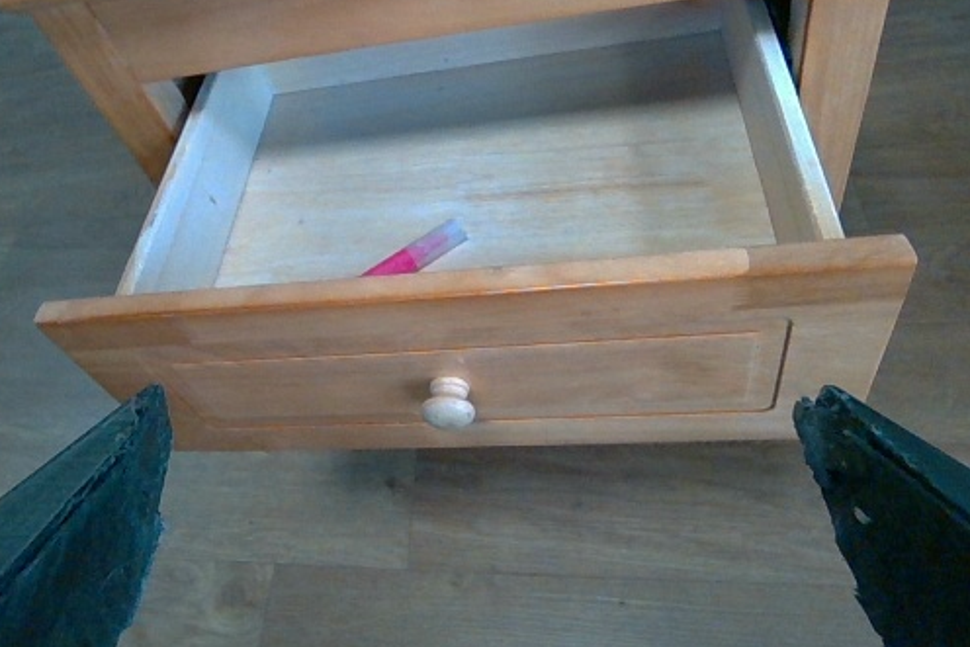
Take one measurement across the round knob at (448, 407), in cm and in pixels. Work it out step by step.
Physical span ≈ 2.2 cm
Opposite edges: (448, 378), (448, 429)
Span in the image = 429 - 378 = 51 px
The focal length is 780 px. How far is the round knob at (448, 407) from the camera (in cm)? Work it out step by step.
Distance from the camera = focal length × physical span / span in the image = 780 × 2.2 / 51 = 33.6 cm
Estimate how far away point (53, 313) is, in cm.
35.5
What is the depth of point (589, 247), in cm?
44.0
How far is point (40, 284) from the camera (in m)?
0.98
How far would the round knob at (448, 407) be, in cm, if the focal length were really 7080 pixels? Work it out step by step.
Distance from the camera = focal length × physical span / span in the image = 7080 × 2.2 / 51 = 305.4 cm
